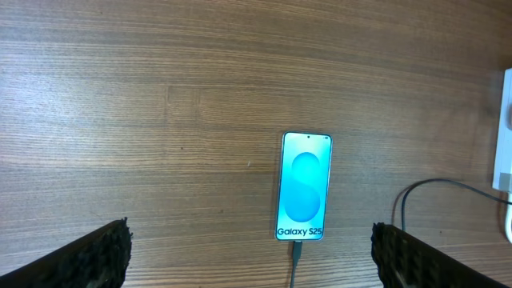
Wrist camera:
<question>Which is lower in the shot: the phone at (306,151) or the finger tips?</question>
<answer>The finger tips.</answer>
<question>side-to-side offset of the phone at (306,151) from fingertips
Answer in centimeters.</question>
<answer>7 cm to the right.</answer>
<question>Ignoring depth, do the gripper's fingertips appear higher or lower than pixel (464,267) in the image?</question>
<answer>Higher.</answer>
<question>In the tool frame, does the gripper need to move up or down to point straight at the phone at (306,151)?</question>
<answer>Down.</answer>
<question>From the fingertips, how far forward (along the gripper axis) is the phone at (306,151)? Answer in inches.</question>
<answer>9 in.</answer>
